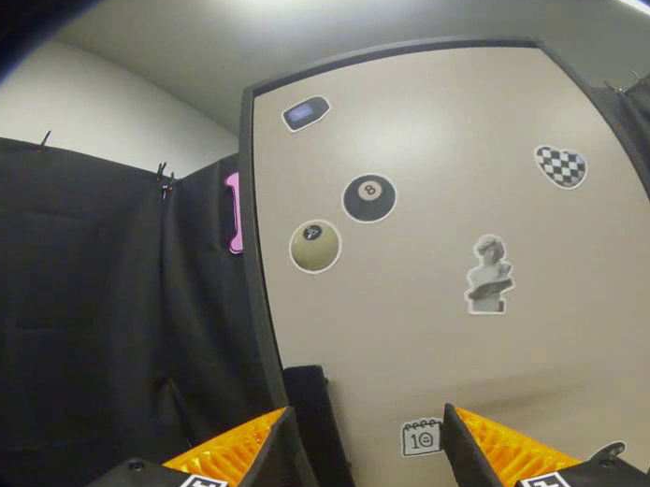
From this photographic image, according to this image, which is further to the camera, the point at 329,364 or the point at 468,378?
the point at 329,364

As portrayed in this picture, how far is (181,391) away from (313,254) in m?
0.999

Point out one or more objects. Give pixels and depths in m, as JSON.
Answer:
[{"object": "cabinet door", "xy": [460, 318], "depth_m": 0.201}]

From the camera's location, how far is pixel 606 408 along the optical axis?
0.127 meters

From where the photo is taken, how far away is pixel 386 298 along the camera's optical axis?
22.6cm

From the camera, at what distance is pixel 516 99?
0.733 ft

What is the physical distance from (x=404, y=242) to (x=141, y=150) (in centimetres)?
148.9

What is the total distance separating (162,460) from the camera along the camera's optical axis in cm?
70.6

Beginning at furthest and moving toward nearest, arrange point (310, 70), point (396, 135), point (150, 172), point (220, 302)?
point (150, 172)
point (220, 302)
point (310, 70)
point (396, 135)

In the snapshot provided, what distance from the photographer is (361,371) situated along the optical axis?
0.717 ft

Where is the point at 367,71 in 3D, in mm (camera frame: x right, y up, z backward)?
(38, 231, -293)

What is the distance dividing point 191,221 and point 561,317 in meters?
1.191

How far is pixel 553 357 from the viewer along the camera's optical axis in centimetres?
16.4

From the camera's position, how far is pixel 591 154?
0.607 feet

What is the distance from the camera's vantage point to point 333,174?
270 millimetres

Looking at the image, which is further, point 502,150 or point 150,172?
point 150,172

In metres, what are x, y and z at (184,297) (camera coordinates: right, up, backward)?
(-0.519, -0.202, -0.990)

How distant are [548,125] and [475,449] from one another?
0.302m
